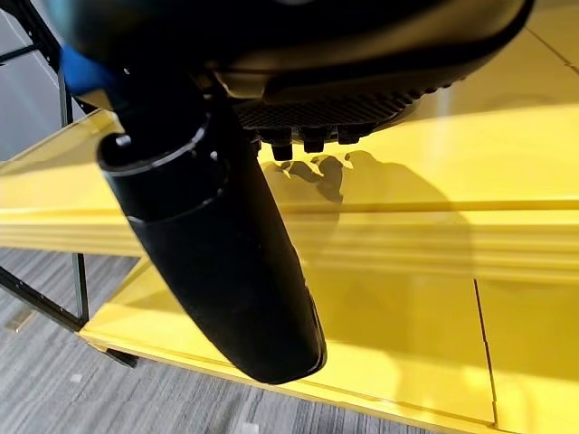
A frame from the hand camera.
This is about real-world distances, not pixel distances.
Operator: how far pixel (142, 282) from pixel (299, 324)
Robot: Approx. 78.5 cm.
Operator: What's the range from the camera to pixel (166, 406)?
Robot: Approx. 67.8 cm.
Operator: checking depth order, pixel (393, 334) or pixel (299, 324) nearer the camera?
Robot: Pixel (299, 324).
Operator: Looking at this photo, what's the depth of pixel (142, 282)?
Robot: Approx. 74.2 cm.
